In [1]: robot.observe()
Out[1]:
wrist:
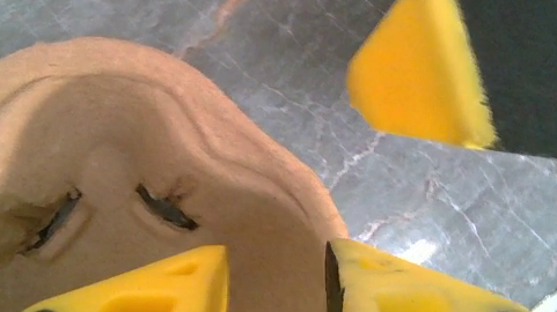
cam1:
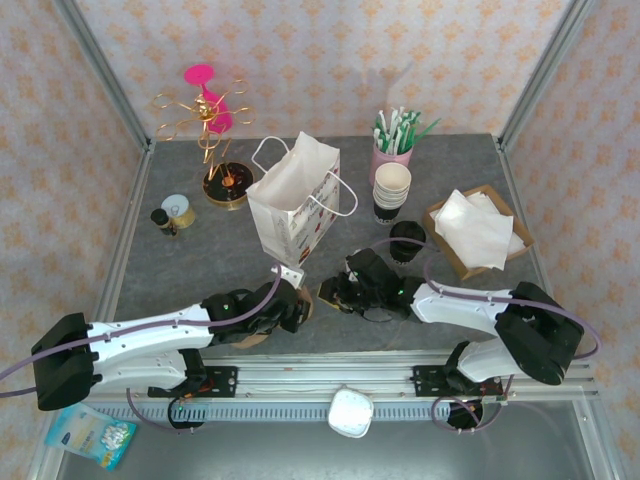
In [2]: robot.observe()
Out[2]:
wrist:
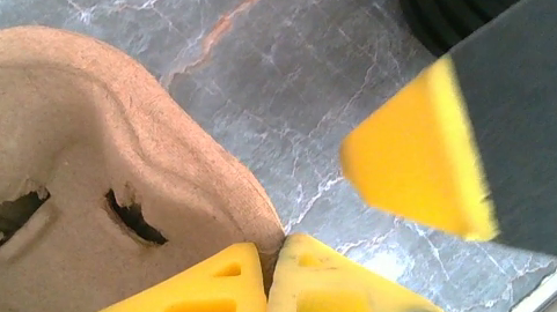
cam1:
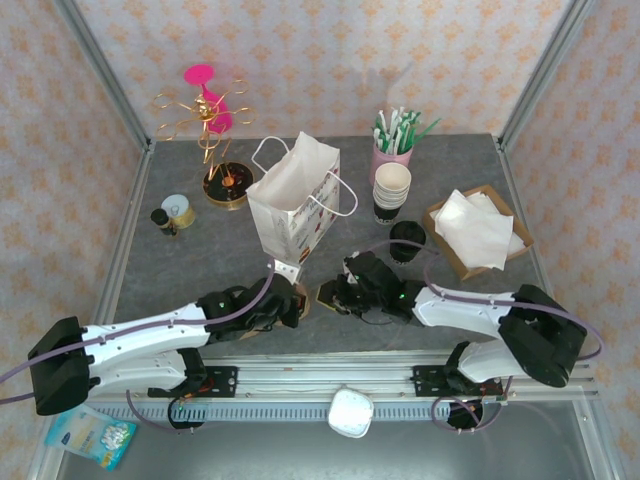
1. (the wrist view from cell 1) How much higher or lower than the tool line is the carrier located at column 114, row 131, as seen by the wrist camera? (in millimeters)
19mm up
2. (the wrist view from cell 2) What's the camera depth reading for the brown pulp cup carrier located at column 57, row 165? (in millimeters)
133mm
